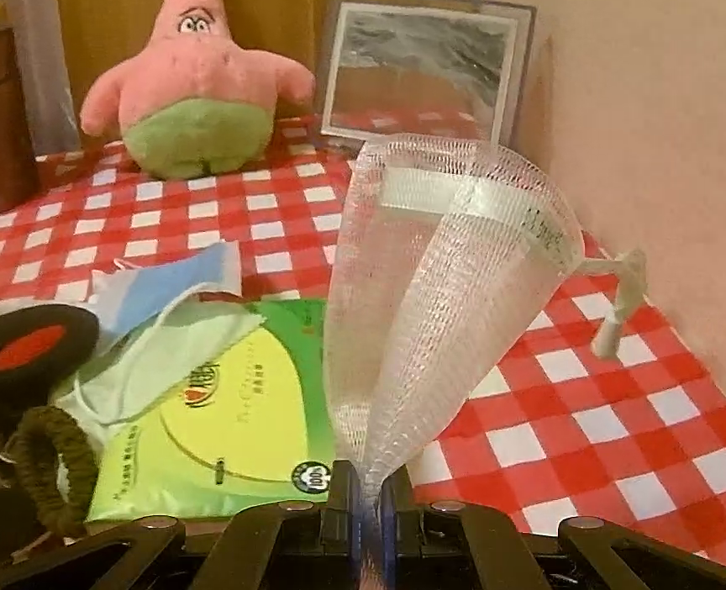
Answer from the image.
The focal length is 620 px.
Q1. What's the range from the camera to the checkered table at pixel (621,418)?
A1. Approx. 34 cm.

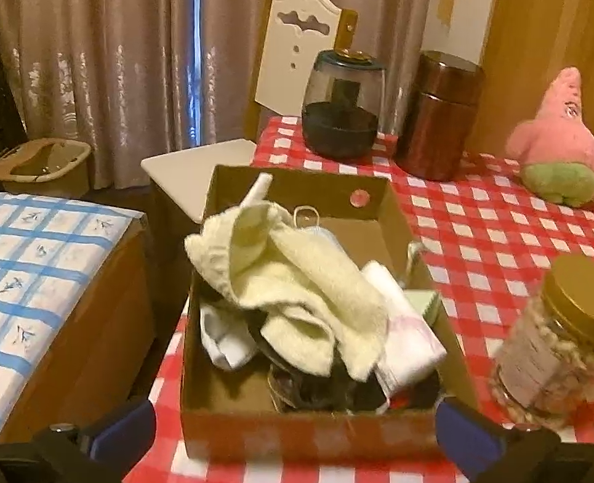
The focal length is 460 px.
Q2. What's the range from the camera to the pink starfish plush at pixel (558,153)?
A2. Approx. 65 cm.

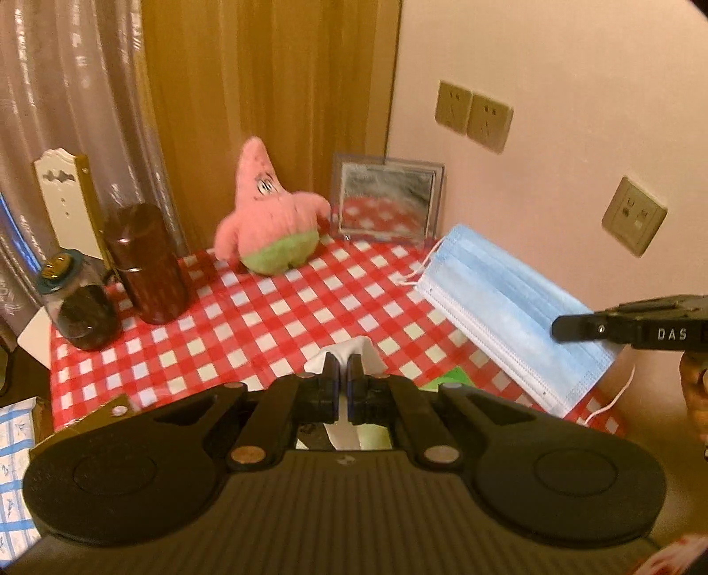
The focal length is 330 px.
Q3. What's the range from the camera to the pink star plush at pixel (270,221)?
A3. Approx. 54 cm.

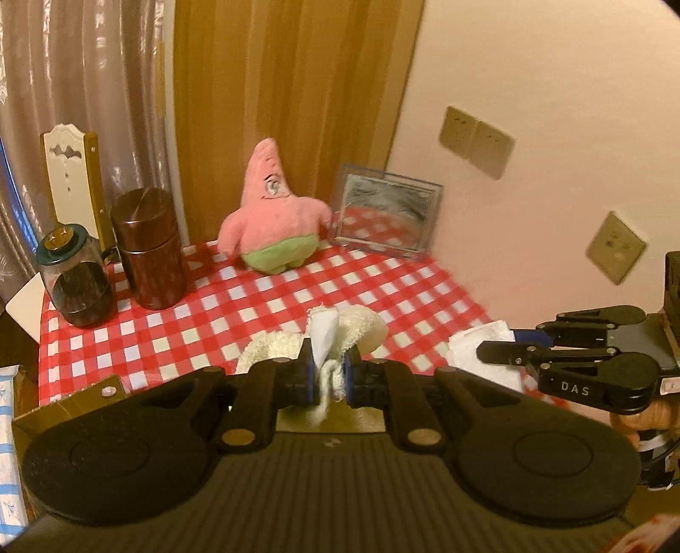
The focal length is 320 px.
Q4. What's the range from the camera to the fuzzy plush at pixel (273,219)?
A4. Approx. 54 cm.

